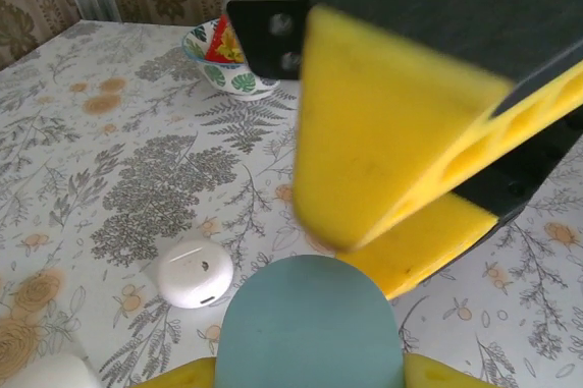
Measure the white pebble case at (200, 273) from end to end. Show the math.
Physical size ≈ 4.7 cm
Edges: (156, 273), (233, 273)
Size in pixels = 233 - 156 = 77 px
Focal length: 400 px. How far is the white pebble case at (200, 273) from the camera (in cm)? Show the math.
Distance = focal length * physical size / size in pixels = 400 * 4.7 / 77 = 24.4 cm
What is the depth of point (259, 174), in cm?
33.5
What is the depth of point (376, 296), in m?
0.090
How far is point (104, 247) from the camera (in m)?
0.285
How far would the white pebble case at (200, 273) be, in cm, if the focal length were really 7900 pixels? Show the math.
Distance = focal length * physical size / size in pixels = 7900 * 4.7 / 77 = 482.2 cm
